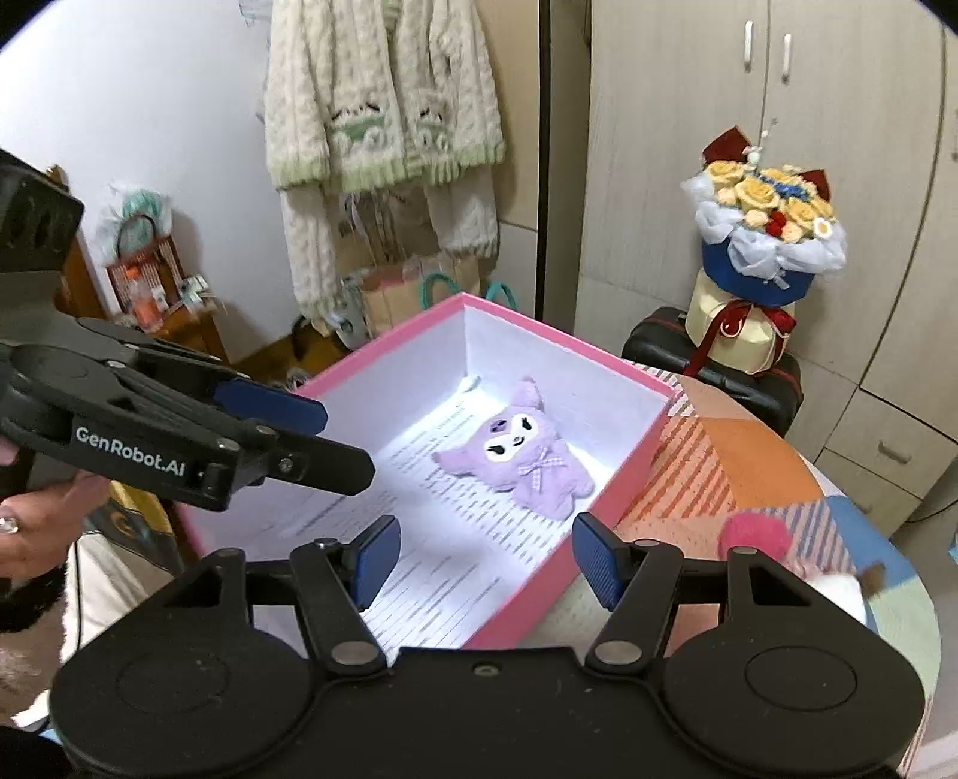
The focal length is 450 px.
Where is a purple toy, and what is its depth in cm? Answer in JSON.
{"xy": [517, 450], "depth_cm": 34.6}
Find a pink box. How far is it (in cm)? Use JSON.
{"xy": [480, 569], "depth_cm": 31.4}
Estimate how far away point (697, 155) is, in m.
0.667
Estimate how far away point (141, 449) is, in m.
0.096
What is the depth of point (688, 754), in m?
0.037
